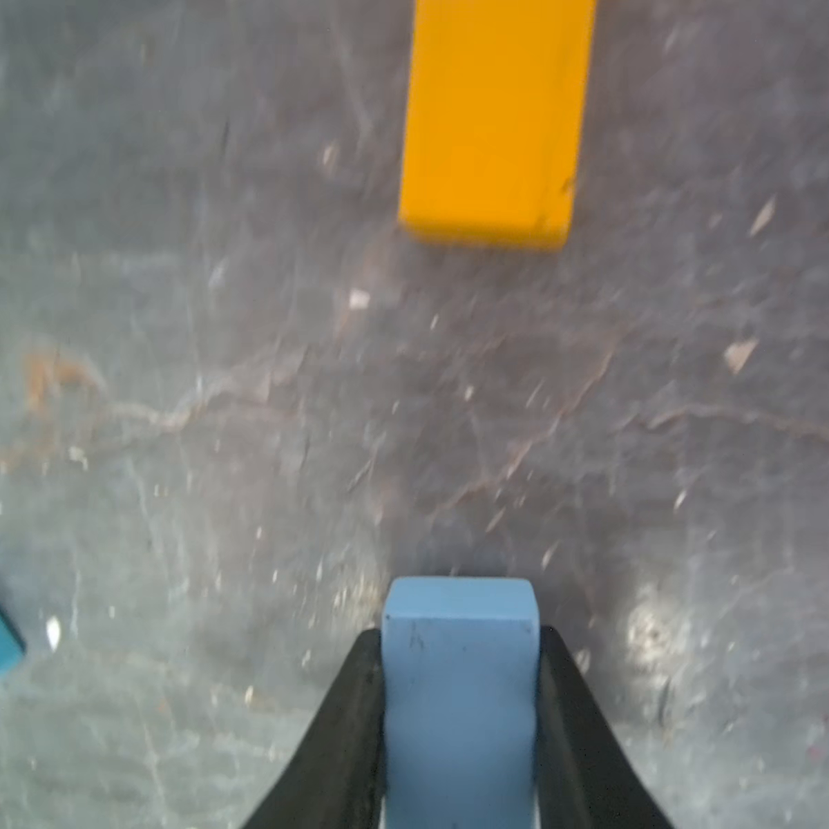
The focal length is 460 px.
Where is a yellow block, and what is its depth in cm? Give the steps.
Location: (499, 64)
Endpoints: (408, 111), (580, 125)
Size in the image = √((580 - 408)² + (125 - 111)²) = 173 px
Actual size ≈ 2.9 cm
Distance from the camera = focal length · actual size / size in the image = 460 · 2.9 / 173 = 7.7 cm
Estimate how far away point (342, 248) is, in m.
0.10
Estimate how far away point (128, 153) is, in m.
0.10
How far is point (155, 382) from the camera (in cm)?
10.3
